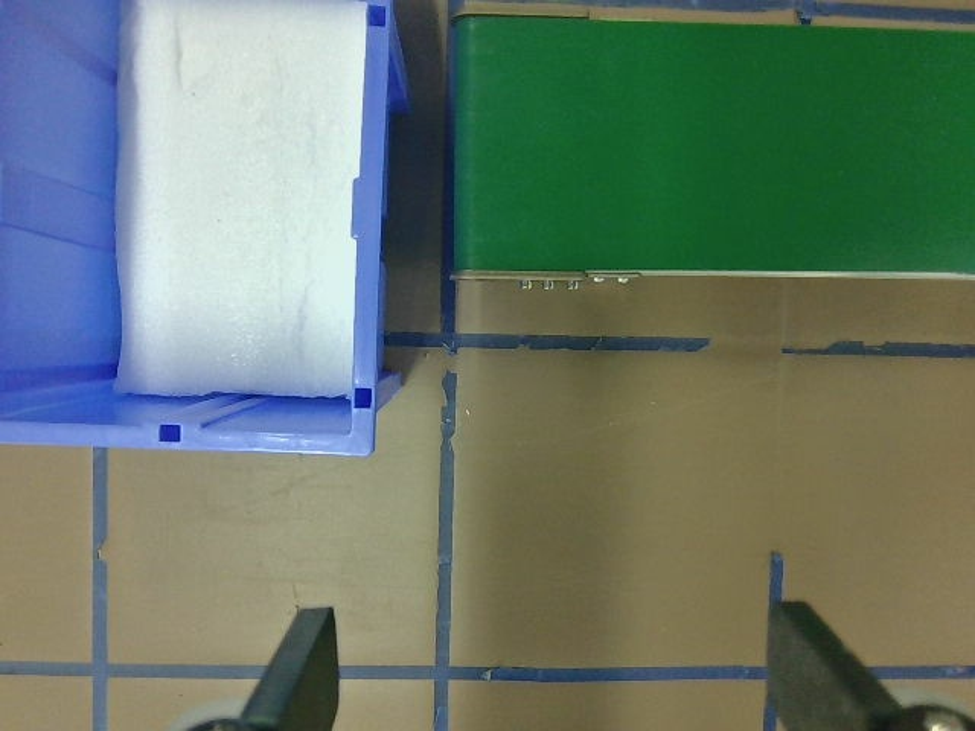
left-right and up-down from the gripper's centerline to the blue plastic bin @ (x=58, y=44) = left: 10.0 in, up: 8.2 in
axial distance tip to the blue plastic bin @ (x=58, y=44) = 9.9 in
